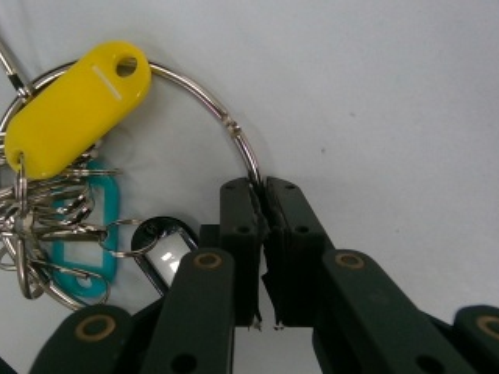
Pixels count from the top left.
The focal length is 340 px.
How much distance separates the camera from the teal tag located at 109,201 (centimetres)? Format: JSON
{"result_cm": 10.9}
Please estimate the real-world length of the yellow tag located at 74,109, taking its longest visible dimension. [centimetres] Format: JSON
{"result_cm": 4.9}
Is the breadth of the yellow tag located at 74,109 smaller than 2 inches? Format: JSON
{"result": true}
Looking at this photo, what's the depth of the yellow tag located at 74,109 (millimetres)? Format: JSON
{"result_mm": 91}
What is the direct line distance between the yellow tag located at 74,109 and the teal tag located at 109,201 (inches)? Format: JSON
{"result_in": 1.2}
